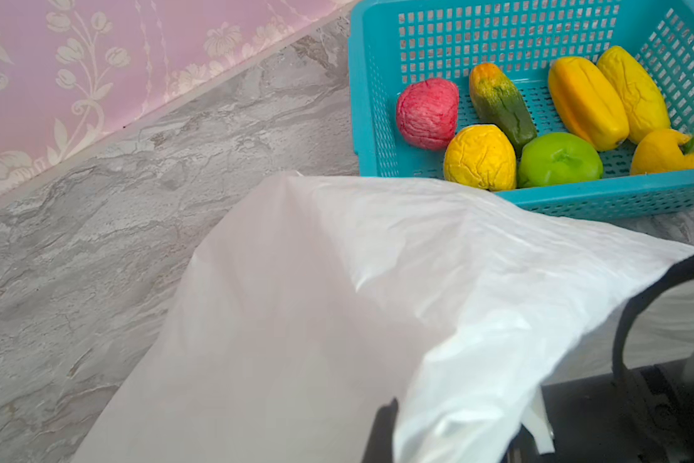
gripper aperture needed for the round pink-red toy fruit?
A) 2.4 inches B) 1.4 inches
-> A
Tell me how far it is between the round pink-red toy fruit at (429, 101) and the teal basket at (525, 23).
A) 9.8 inches B) 4.1 inches C) 6.3 inches D) 15.2 inches
-> C
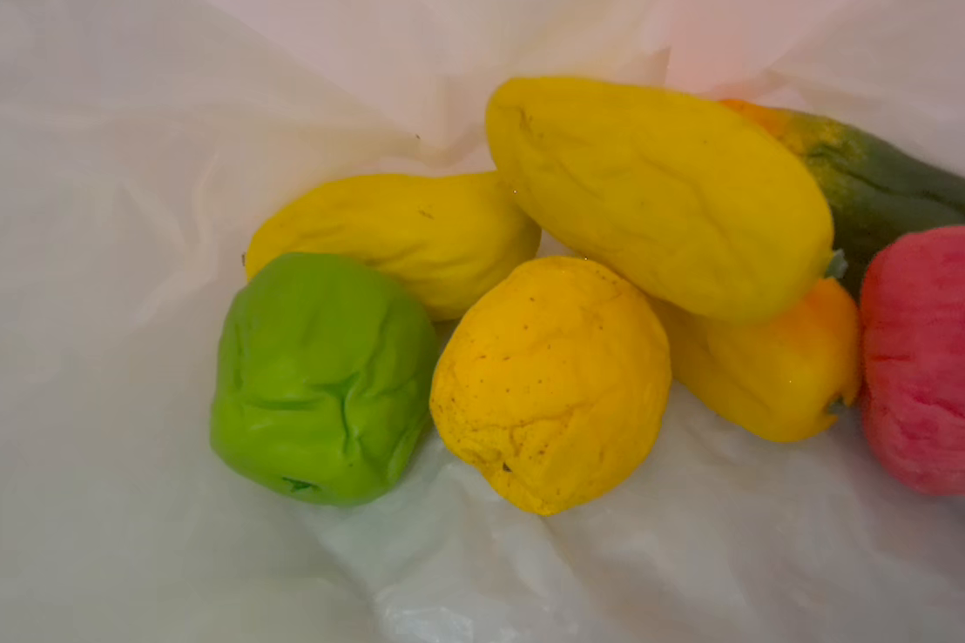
gripper aperture needed for the wrinkled yellow-orange fruit at (550, 384)?
A) 8.1 inches B) 1.4 inches C) 4.5 inches D) 2.5 inches
-> D
